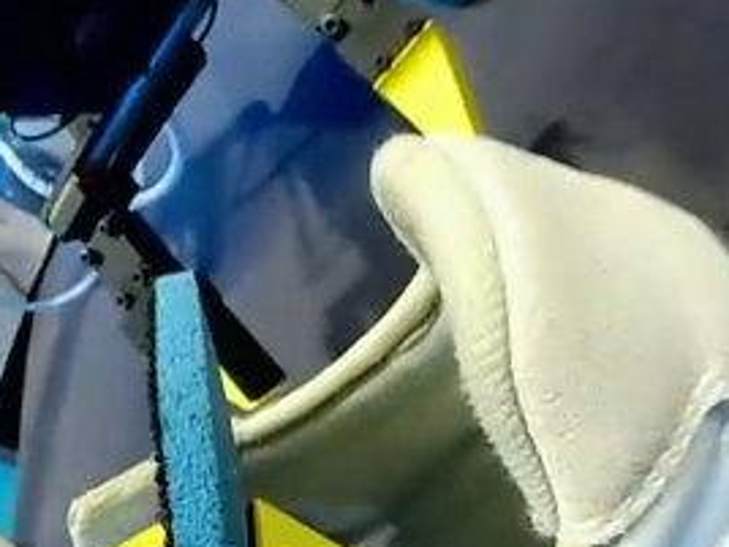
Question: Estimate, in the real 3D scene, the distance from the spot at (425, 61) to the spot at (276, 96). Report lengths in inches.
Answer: Approximately 11.6 inches.

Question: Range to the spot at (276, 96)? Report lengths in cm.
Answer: It's roughly 40.7 centimeters from the lens.

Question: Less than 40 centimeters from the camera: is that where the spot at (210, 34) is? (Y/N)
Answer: N.

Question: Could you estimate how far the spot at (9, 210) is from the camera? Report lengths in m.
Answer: The camera is 0.879 meters from the spot at (9, 210).

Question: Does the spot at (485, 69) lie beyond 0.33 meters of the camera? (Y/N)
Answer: N.

